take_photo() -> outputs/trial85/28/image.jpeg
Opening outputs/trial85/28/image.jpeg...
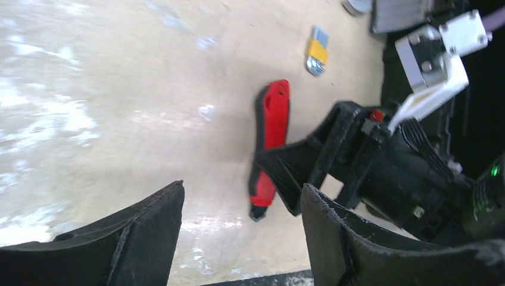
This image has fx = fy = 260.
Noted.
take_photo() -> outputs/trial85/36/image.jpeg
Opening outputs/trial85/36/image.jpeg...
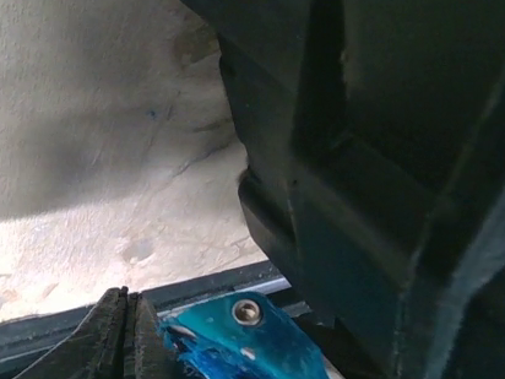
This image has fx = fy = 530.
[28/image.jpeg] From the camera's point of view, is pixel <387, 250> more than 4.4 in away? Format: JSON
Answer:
{"answer": false}
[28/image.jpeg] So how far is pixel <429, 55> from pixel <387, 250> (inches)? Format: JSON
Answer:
{"answer_in": 6.2}
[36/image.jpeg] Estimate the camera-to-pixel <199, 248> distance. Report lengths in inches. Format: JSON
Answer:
{"answer_in": 8.4}
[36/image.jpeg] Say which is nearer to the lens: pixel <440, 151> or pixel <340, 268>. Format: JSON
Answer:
{"answer": "pixel <440, 151>"}
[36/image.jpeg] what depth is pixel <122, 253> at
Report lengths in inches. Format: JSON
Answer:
{"answer_in": 7.4}
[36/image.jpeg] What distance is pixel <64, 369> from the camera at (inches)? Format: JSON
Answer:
{"answer_in": 3.3}
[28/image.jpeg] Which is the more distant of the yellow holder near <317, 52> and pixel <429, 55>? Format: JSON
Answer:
{"answer": "yellow holder near <317, 52>"}
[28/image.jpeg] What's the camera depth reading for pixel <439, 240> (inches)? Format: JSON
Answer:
{"answer_in": 6.5}
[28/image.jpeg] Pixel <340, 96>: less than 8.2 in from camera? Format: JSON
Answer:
{"answer": false}
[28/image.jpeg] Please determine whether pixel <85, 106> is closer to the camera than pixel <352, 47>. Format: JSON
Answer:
{"answer": true}
